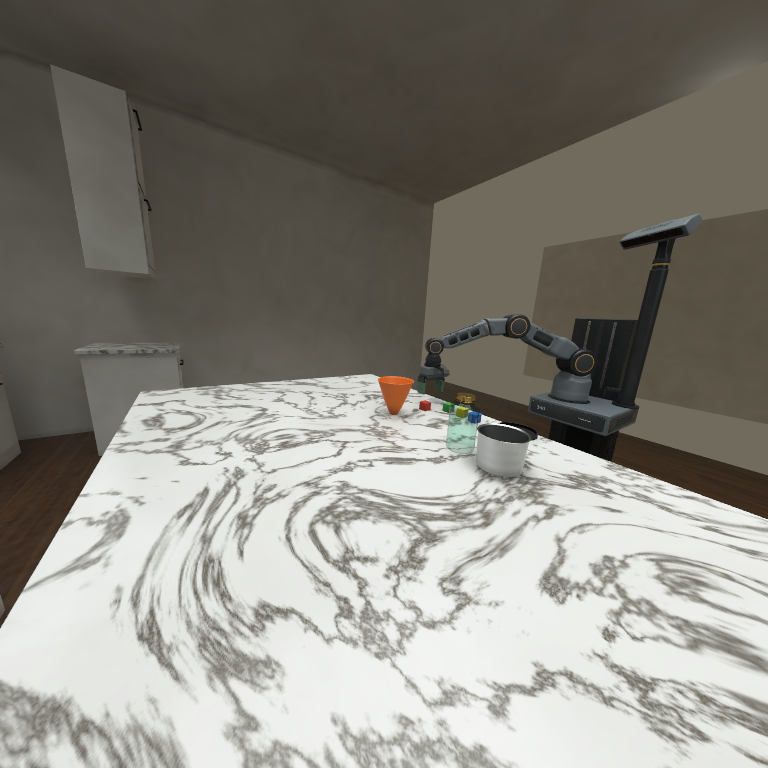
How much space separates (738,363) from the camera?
4350 millimetres

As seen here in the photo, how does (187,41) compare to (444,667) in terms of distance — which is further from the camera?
(187,41)

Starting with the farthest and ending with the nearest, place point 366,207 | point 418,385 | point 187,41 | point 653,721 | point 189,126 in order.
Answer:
point 366,207 > point 189,126 > point 187,41 > point 418,385 > point 653,721

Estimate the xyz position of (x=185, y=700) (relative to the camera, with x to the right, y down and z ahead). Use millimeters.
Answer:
(-185, 294, 265)

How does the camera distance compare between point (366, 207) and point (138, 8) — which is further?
point (366, 207)

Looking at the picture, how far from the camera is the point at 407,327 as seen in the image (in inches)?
183.53

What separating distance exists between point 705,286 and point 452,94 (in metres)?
5.193

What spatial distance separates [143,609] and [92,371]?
9.083 ft

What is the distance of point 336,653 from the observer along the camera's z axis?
0.308m

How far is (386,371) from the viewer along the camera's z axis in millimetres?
4621

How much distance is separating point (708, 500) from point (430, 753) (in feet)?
2.560

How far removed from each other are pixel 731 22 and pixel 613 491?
2.951 m

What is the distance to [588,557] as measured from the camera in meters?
0.454

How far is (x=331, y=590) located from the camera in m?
0.378

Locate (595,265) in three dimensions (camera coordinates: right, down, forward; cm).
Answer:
(428.2, -239.9, 576.5)

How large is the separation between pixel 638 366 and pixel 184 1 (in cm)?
315.2

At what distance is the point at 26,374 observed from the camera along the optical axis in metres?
2.496

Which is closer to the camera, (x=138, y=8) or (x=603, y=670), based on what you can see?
(x=603, y=670)

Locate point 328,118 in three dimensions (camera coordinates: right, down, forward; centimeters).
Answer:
(-51.3, -245.3, 263.1)

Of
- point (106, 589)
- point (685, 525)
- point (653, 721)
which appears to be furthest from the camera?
point (685, 525)

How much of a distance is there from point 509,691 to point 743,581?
435 millimetres

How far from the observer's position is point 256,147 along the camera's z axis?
3.044m

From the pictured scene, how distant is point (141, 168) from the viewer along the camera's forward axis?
2.403 m
